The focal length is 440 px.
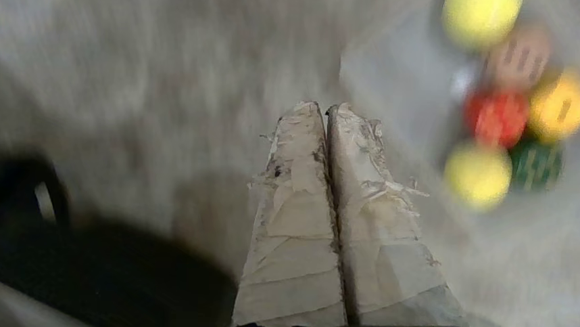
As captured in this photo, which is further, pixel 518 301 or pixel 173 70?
pixel 518 301

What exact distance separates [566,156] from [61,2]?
57.5cm

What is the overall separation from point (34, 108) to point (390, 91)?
15.73 inches

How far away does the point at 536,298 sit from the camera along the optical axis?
0.560 metres

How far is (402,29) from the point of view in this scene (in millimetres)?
445

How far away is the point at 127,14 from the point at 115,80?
73mm

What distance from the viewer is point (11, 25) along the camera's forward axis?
45.5 cm

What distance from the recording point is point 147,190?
1.713ft

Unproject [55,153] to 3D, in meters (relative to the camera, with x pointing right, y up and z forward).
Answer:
(-0.275, 0.012, 0.508)

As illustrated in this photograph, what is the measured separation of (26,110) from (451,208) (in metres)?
0.505

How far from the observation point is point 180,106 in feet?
1.586

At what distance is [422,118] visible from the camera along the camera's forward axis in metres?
0.480

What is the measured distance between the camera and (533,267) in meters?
0.544

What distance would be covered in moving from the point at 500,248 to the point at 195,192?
0.376 m

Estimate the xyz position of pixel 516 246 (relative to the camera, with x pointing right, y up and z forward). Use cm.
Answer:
(27.5, -10.0, 53.3)

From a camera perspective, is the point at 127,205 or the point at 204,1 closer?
the point at 204,1

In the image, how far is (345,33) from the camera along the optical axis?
44.9 centimetres

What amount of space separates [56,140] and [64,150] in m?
0.015

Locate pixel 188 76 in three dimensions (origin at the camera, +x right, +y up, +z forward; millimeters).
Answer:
(-110, 95, 470)

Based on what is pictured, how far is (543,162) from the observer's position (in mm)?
430
